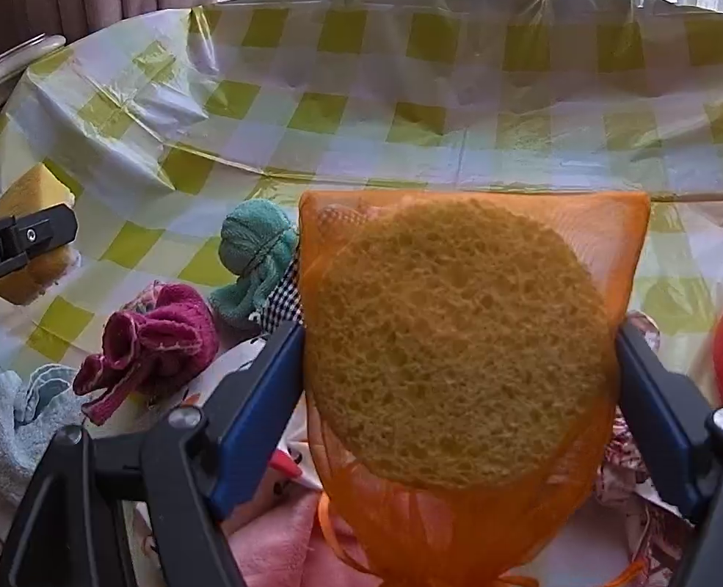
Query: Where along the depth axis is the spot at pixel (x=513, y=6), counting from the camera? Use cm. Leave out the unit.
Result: 40.2
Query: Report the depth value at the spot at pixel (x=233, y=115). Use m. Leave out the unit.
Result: 0.476
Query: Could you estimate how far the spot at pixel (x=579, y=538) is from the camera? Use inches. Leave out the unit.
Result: 6.5
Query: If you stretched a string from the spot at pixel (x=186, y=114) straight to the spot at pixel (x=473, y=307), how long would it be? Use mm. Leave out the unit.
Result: 477
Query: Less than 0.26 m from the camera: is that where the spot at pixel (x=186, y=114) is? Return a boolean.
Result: False
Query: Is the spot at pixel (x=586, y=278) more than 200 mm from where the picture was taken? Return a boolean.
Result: False
